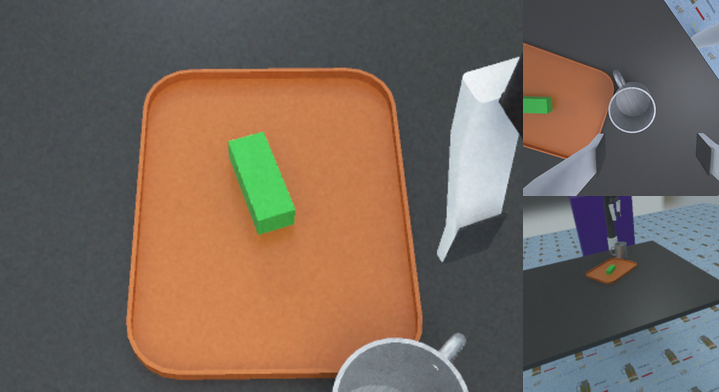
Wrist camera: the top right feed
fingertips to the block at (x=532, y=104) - 34.0 cm
